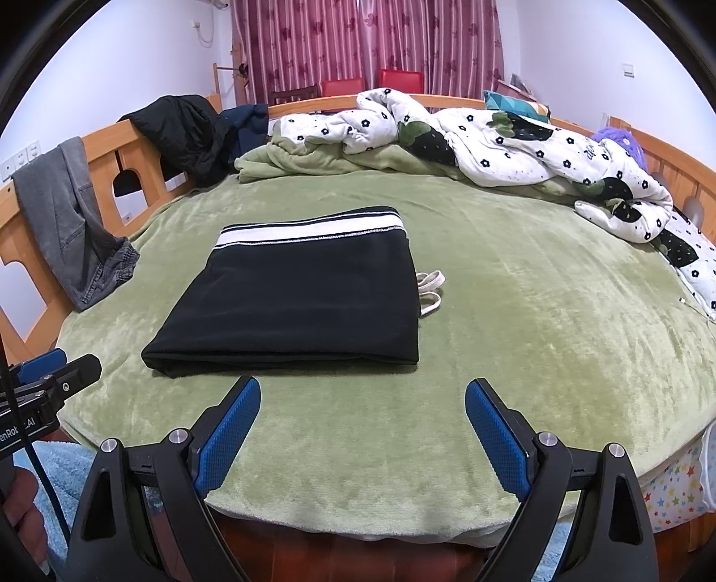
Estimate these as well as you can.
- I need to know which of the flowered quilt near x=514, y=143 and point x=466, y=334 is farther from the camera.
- The flowered quilt near x=514, y=143 is deeper.
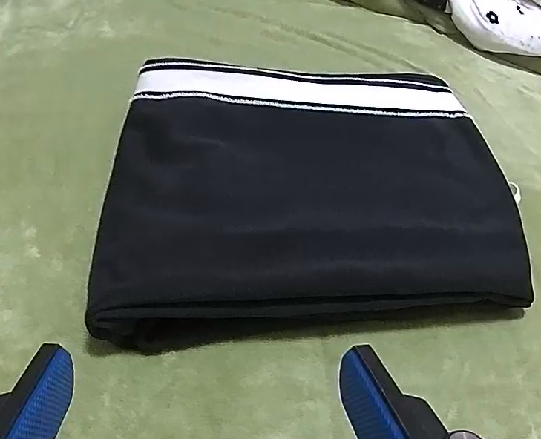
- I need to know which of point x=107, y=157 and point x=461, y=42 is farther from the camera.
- Point x=461, y=42 is deeper.
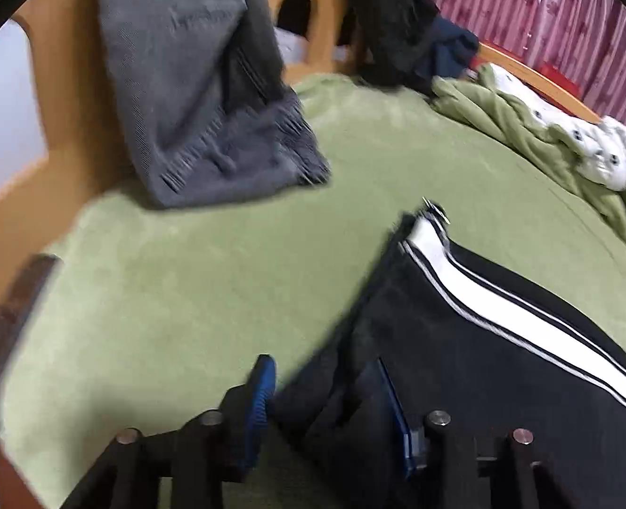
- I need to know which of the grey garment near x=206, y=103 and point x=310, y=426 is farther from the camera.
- The grey garment near x=206, y=103 is deeper.
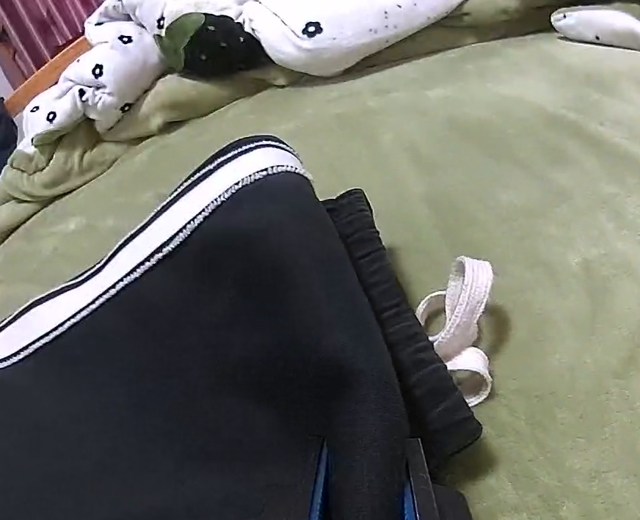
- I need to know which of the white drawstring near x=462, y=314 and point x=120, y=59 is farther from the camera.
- Point x=120, y=59 is deeper.
